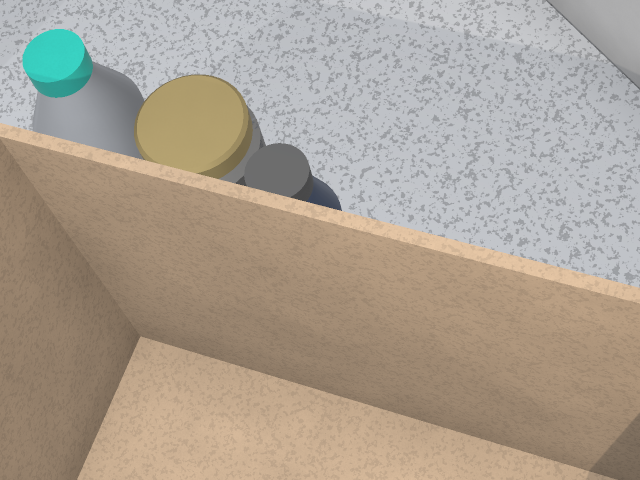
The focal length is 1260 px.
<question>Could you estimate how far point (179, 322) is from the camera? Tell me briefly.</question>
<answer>It's 65.4 cm away.</answer>
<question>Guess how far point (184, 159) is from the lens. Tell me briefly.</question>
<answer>Around 58.8 cm.</answer>
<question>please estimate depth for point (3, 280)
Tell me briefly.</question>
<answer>54.5 cm from the camera.</answer>
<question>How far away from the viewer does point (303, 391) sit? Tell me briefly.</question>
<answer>Its depth is about 67.6 cm.</answer>
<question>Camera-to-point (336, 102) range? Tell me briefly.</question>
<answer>The camera is 75.9 cm from point (336, 102).</answer>
